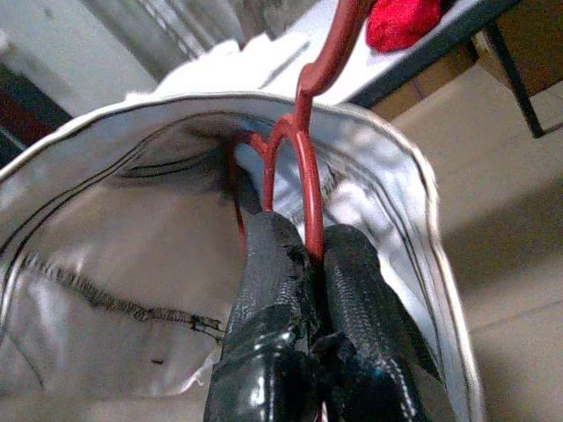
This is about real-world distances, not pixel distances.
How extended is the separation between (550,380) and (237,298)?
0.80 meters

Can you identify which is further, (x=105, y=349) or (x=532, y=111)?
(x=532, y=111)

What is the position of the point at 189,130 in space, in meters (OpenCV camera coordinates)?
(-0.048, -0.038, 0.177)

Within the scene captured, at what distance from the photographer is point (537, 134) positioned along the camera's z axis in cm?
98.1

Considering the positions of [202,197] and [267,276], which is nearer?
[267,276]

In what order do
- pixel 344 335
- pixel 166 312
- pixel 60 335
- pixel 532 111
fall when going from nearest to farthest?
pixel 344 335 < pixel 60 335 < pixel 166 312 < pixel 532 111

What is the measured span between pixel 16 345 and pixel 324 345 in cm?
17.2

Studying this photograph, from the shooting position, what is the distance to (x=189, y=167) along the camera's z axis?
0.21 metres

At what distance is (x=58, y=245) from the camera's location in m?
0.18

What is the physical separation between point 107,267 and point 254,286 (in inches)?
6.55

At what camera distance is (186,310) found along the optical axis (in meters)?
0.24

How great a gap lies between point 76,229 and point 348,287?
0.17 meters

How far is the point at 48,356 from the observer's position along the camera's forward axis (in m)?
0.17

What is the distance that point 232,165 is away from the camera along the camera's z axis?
21.8cm

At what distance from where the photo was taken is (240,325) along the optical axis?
0.06 meters

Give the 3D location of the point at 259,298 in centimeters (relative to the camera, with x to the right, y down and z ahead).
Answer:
(-0.5, 1.6, 6.3)

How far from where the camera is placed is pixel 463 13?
0.802 ft

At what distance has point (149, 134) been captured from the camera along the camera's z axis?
0.538 ft

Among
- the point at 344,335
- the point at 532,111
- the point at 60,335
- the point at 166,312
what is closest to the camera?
the point at 344,335

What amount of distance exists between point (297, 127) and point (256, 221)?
32 mm

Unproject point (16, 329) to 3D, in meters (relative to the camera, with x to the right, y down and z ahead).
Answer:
(-0.125, 0.057, 0.163)

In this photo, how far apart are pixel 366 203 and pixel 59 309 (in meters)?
0.17

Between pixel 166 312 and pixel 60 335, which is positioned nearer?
pixel 60 335
